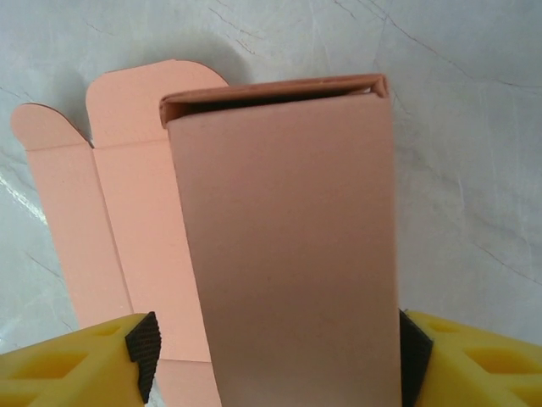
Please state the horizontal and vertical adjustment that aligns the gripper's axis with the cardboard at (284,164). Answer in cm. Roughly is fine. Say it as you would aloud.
right: zero centimetres, up: five centimetres
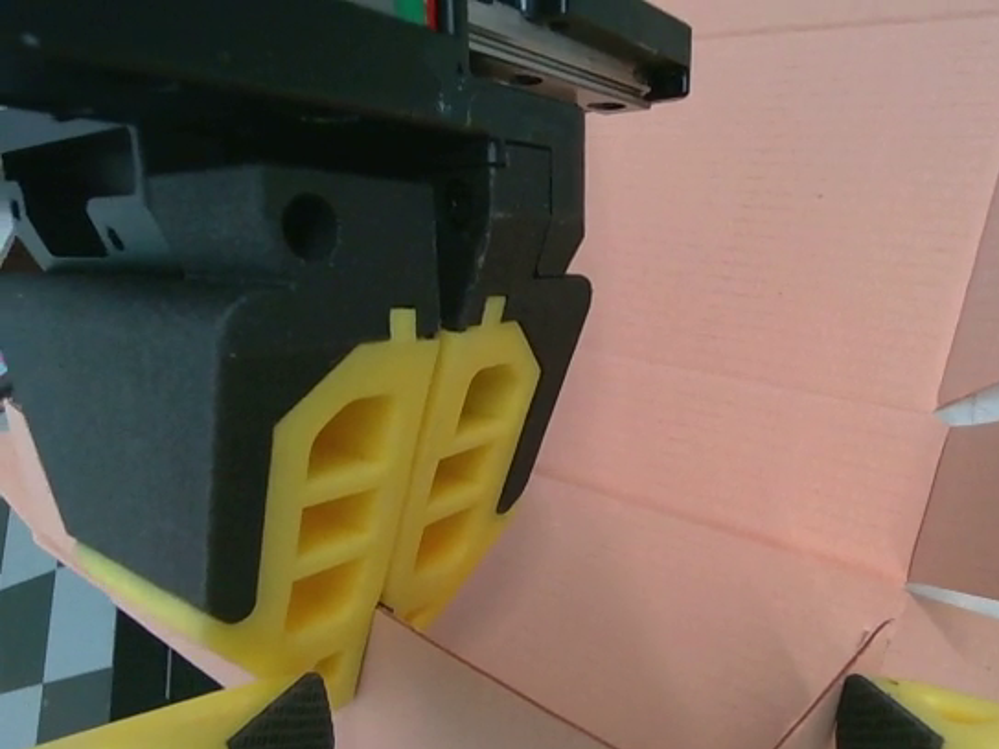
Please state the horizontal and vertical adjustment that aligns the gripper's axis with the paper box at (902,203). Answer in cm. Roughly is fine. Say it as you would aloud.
right: eight centimetres, up: five centimetres
